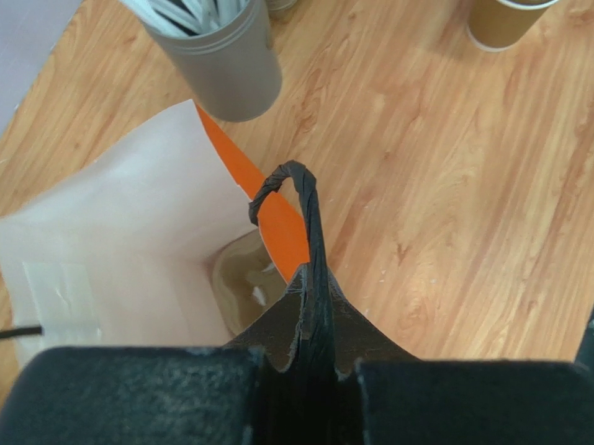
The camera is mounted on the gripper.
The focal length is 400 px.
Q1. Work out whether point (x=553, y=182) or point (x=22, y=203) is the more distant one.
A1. point (x=22, y=203)

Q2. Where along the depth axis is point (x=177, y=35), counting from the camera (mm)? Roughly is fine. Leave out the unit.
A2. 356

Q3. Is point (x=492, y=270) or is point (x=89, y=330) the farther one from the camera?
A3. point (x=492, y=270)

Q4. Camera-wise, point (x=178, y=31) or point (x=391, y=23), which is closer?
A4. point (x=178, y=31)

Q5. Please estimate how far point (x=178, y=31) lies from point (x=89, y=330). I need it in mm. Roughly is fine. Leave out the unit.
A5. 264

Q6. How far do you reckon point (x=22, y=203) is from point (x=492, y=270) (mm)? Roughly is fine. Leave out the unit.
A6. 546

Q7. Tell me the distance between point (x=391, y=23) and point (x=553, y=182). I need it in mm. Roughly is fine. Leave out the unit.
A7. 265

